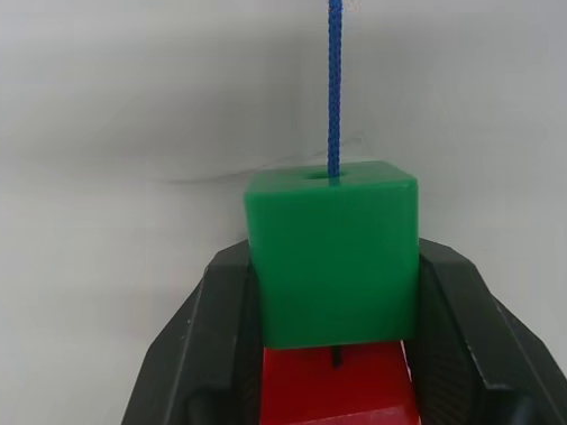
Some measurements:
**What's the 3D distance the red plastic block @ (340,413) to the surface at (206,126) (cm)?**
7.0 cm.

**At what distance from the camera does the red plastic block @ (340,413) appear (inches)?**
3.3 in.

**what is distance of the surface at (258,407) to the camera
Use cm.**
7.5 cm.

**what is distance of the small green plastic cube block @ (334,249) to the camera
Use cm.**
7.4 cm.

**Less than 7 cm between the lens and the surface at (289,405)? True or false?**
False.

